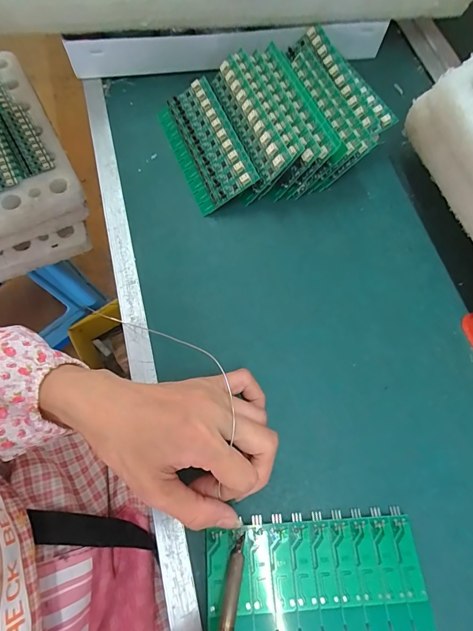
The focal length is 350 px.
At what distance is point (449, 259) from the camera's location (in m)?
0.321

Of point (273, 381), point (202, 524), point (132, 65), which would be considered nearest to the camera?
point (202, 524)

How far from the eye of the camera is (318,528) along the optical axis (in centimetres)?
24.2

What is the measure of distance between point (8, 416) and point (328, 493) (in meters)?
0.228

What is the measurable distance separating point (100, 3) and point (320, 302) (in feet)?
1.100

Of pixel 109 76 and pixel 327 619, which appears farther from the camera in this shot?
pixel 109 76

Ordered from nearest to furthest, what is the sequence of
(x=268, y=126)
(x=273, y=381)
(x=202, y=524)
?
(x=202, y=524) → (x=273, y=381) → (x=268, y=126)

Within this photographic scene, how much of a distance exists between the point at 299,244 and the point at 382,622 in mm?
283

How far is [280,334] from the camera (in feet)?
0.984

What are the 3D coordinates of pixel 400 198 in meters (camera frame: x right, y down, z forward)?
(0.162, -0.115, 0.350)

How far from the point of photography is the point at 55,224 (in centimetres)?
54.2

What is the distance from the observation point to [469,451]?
0.268m

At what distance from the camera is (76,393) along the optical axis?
231mm

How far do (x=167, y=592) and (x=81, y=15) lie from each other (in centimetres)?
47.7

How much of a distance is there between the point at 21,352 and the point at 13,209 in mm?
340

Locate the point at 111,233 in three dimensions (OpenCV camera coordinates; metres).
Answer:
(-0.114, -0.075, 0.322)

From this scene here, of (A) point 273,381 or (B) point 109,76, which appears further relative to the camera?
(B) point 109,76

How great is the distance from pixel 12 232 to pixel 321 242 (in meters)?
0.449

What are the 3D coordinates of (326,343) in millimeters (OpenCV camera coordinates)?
(75, 24, 296)

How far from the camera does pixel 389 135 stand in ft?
1.208

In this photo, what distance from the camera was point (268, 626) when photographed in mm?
216

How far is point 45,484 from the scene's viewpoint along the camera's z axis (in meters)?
0.318

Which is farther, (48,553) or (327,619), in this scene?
(48,553)
